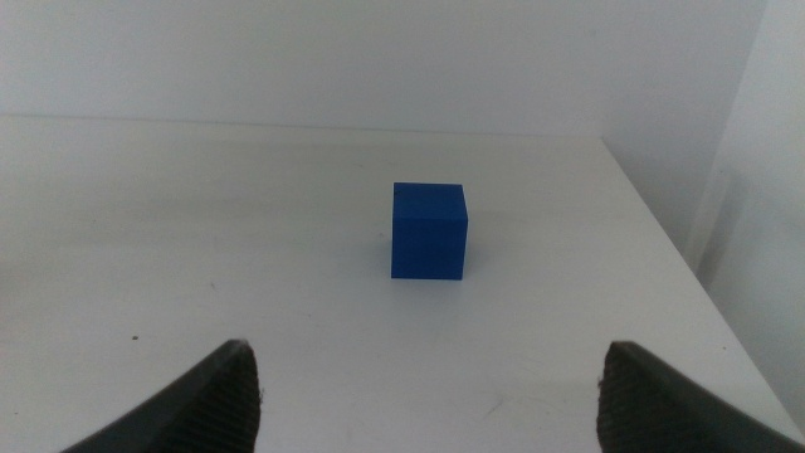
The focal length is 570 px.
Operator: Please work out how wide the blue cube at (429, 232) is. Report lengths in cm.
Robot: about 5.0 cm
